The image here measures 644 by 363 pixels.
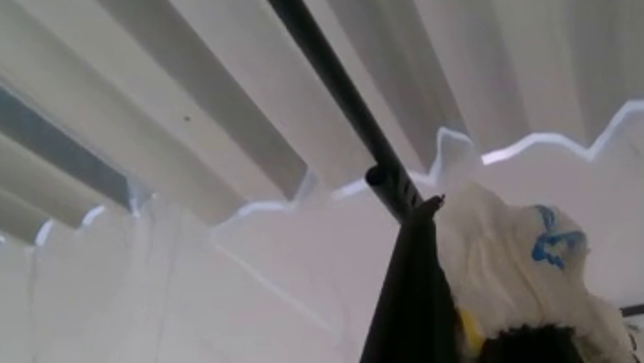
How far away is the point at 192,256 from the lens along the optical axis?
1630 millimetres

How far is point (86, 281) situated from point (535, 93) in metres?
1.322

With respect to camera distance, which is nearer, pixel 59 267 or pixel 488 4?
pixel 488 4

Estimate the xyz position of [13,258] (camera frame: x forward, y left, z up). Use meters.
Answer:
(1.934, 0.941, -0.243)

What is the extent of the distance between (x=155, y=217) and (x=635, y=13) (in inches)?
52.33

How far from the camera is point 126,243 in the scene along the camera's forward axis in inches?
69.07

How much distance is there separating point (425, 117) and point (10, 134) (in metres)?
1.027

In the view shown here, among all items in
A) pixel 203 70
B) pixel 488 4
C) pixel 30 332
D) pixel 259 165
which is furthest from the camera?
pixel 30 332

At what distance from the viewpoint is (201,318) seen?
1.512 meters

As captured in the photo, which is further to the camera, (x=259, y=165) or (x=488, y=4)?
(x=259, y=165)

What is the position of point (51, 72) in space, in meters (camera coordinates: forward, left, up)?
(1.213, 0.505, 0.204)

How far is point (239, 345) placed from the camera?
142.3 centimetres

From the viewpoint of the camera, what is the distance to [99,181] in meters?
1.762

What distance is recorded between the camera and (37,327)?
1.746m

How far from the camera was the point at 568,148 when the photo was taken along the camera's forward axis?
1304 millimetres

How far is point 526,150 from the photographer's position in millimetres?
1354

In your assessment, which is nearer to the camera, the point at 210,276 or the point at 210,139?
the point at 210,139

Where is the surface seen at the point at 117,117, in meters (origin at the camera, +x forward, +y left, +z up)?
(1.322, 0.423, 0.130)

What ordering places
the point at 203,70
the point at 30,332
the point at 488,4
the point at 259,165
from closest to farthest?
the point at 488,4, the point at 203,70, the point at 259,165, the point at 30,332

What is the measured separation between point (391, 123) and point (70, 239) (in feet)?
3.655

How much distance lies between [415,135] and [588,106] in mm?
381

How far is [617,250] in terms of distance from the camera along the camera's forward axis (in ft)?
3.746

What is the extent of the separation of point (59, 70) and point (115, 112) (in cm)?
13.6
